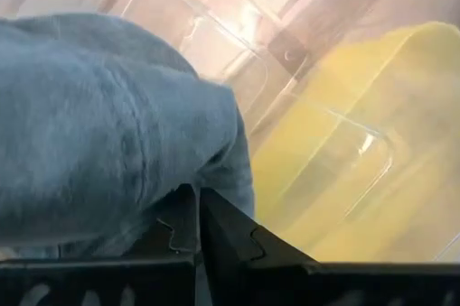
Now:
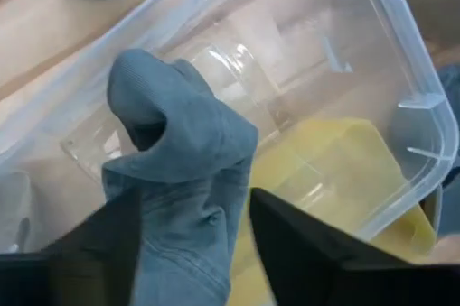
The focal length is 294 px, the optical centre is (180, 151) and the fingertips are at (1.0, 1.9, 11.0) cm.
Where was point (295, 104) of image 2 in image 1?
[308, 34]
